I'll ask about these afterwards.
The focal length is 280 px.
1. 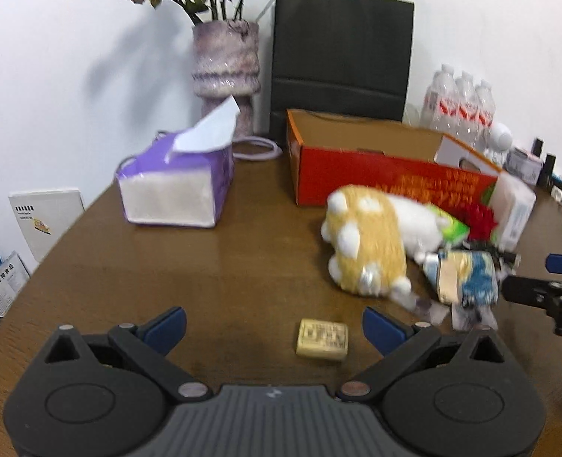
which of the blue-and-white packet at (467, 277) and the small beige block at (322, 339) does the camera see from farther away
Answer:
The blue-and-white packet, by depth.
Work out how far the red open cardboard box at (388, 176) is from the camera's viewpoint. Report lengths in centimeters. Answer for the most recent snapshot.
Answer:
It's roughly 29.1 centimetres from the lens.
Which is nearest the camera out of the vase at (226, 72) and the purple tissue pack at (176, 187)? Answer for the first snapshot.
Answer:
That's the purple tissue pack.
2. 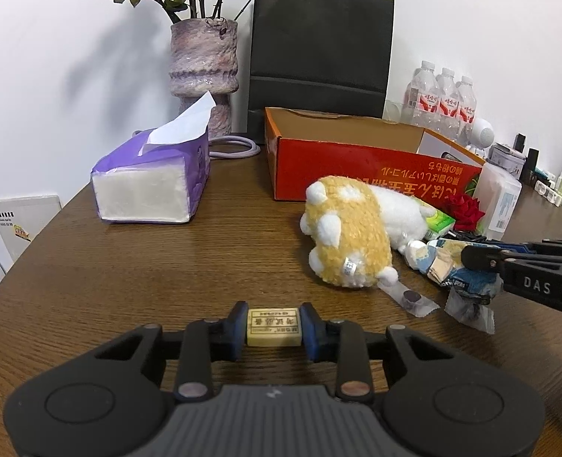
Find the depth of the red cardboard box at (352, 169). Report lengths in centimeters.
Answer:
28.8 centimetres, roughly.
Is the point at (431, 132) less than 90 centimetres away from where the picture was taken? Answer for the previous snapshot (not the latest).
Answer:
yes
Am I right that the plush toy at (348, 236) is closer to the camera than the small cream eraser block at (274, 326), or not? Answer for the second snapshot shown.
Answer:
no
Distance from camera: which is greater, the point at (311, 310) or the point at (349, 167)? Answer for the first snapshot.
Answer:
The point at (349, 167) is the more distant one.
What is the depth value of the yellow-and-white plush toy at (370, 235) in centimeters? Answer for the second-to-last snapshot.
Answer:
Roughly 18.1 centimetres from the viewpoint.
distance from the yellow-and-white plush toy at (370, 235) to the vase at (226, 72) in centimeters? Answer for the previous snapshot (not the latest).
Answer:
Just about 39.7 centimetres.
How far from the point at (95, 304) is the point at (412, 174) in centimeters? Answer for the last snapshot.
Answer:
That's roughly 33.8 centimetres.
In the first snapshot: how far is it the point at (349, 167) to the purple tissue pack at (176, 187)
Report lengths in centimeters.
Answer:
Estimated: 17.7 centimetres.
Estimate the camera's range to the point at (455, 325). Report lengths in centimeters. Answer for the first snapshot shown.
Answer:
About 17.5 centimetres from the camera.
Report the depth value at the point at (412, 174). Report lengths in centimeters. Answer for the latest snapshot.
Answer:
I'd estimate 29.7 centimetres.
